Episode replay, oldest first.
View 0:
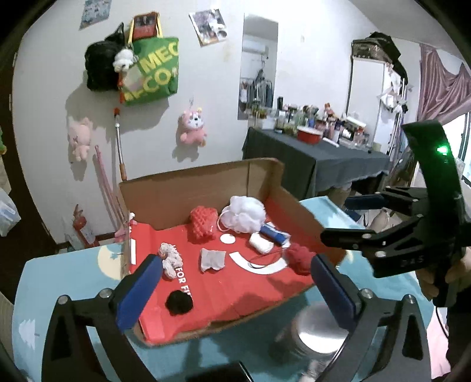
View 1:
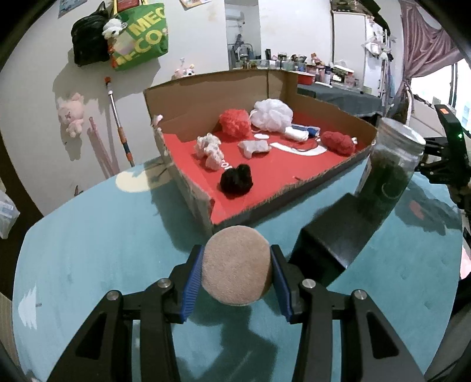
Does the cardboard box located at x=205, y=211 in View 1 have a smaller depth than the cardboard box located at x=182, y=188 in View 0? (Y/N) Y.
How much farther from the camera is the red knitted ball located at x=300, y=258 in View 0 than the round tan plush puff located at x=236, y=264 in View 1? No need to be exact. 203 millimeters.
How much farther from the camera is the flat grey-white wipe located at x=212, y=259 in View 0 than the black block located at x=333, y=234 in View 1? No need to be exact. 208 millimeters.
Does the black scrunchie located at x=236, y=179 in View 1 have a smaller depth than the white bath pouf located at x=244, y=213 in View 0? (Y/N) Y.
